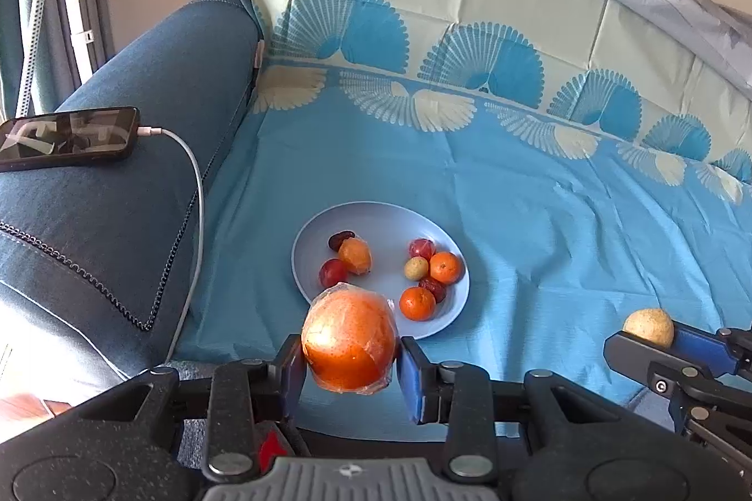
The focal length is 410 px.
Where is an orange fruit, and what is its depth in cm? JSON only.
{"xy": [415, 301], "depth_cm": 41.1}
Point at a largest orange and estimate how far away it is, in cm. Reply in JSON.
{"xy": [348, 334], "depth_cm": 13.0}
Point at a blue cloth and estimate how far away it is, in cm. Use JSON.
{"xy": [568, 244], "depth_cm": 54.8}
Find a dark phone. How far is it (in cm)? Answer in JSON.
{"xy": [83, 135], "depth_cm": 30.3}
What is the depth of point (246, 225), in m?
0.470
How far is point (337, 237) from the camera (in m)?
0.469
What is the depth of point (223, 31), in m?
0.572
